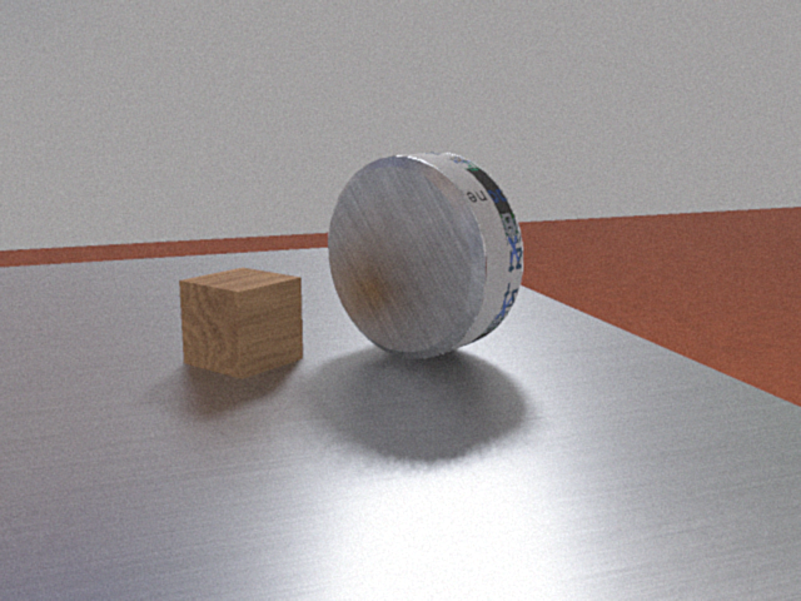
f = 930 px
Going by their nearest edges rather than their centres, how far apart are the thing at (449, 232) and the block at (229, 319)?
roughly 1 in
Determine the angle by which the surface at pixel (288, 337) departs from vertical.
roughly 0°
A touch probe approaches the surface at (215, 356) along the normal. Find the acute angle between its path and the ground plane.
roughly 0°
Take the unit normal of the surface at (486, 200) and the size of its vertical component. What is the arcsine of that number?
roughly 38°
